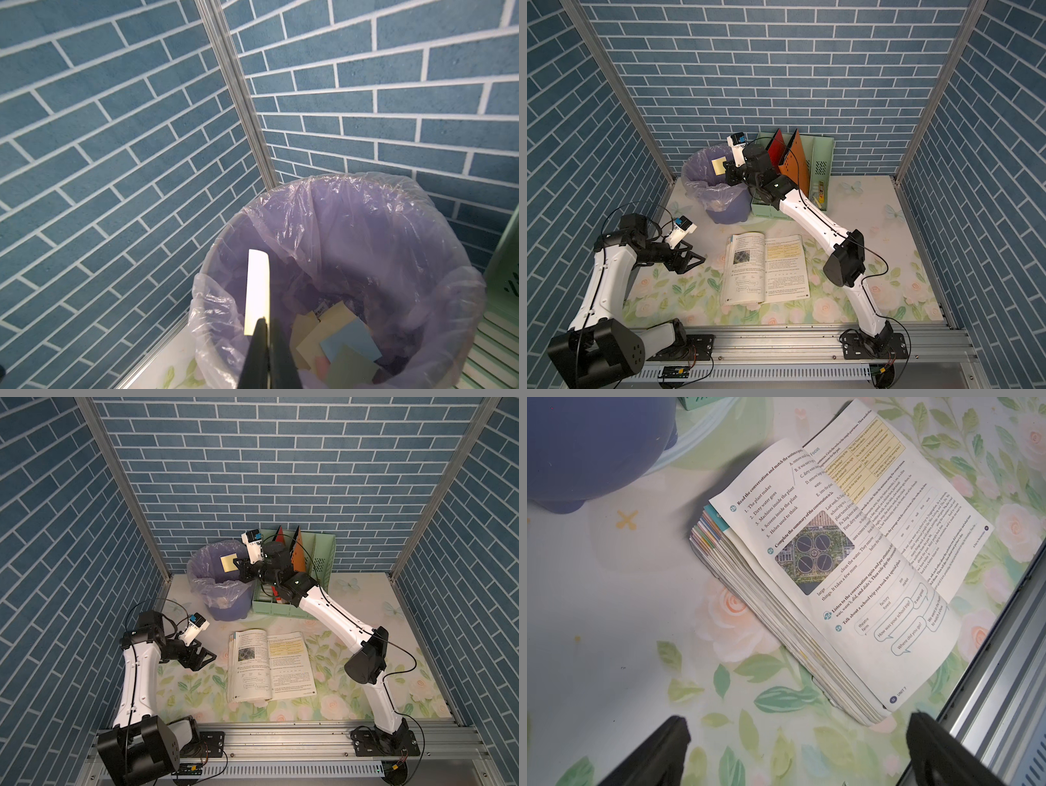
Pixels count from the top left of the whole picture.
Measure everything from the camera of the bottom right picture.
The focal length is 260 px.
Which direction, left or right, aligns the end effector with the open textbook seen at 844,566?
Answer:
Easy: right.
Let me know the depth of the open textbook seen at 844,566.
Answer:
Its depth is about 244 mm.
